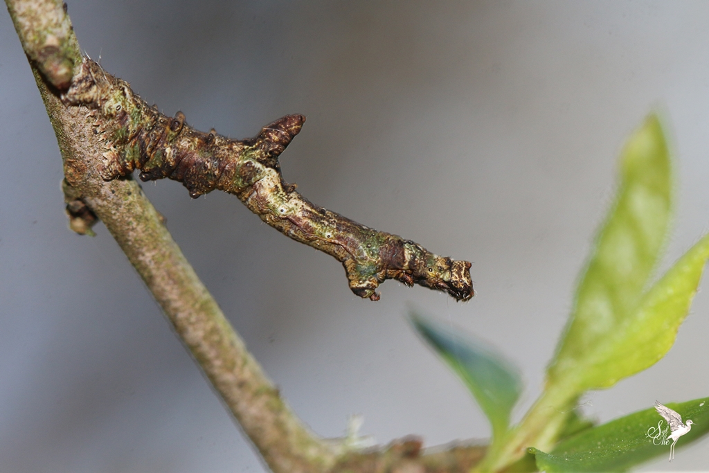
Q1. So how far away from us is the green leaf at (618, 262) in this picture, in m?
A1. 0.052m.

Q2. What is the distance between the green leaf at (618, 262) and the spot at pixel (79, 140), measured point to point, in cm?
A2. 3.7cm.

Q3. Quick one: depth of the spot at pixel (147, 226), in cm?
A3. 4.5cm.

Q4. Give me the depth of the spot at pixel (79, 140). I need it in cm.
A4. 4.0cm.

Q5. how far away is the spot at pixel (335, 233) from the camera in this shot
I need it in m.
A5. 0.043m.

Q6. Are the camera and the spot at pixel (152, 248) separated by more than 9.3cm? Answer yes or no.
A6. No.

